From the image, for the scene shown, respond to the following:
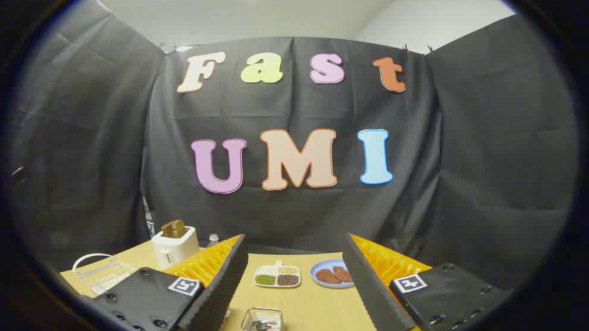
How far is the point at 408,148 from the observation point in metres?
0.849

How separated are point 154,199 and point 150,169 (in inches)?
7.44

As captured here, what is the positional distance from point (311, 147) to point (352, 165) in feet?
0.714

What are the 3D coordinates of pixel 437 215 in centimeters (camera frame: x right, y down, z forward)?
(74.4, 30.3, 78.1)

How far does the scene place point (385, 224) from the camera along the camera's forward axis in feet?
2.681

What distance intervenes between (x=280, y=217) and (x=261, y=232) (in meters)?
0.129

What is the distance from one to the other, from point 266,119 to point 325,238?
70.9 centimetres

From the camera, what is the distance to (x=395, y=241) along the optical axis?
2.653 ft

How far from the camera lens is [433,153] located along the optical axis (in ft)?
2.710

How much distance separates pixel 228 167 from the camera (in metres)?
0.896

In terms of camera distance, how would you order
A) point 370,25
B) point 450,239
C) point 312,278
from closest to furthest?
point 312,278 < point 450,239 < point 370,25

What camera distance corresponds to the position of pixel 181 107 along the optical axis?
91.4 centimetres

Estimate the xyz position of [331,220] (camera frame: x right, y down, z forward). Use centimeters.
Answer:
(17.0, 29.4, 85.3)

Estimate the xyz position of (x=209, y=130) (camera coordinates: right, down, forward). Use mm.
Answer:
(-429, -199, 907)

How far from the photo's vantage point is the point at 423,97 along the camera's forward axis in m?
0.865

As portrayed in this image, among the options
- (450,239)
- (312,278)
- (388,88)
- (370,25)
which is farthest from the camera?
(370,25)

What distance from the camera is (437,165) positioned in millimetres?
826

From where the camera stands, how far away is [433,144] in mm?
837

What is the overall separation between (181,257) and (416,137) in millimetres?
1164

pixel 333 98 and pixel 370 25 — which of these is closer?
pixel 333 98

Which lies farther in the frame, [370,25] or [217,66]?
[370,25]

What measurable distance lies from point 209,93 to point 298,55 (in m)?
0.556
